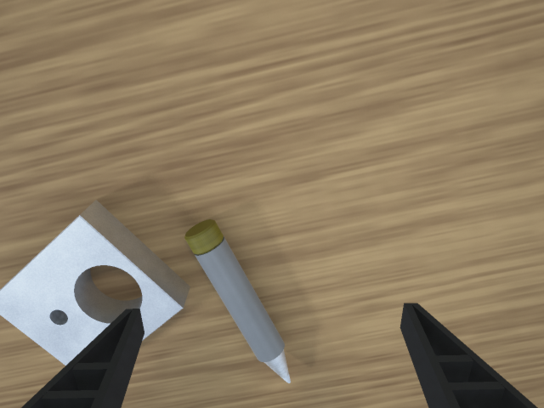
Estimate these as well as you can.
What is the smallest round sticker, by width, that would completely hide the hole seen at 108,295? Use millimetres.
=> 35 mm
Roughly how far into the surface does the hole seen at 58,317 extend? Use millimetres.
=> 9 mm
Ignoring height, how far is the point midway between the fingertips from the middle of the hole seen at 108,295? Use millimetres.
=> 101 mm
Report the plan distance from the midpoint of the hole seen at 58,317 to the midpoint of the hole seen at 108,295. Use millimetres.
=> 31 mm
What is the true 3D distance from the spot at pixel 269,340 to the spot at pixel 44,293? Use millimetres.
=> 119 mm
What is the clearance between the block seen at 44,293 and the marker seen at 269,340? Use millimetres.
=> 16 mm
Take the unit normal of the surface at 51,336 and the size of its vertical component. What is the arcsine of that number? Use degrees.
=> 90°
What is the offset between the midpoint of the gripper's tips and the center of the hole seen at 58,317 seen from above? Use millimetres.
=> 132 mm
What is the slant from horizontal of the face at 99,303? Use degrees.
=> 90°
